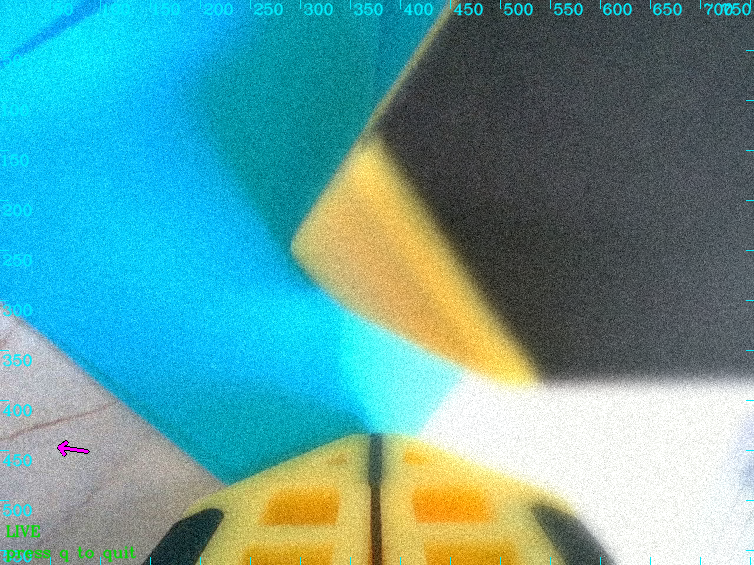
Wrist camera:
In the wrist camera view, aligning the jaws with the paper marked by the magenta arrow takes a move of 4.3 cm left and 2.5 cm up.
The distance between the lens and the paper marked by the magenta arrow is 6.2 cm.
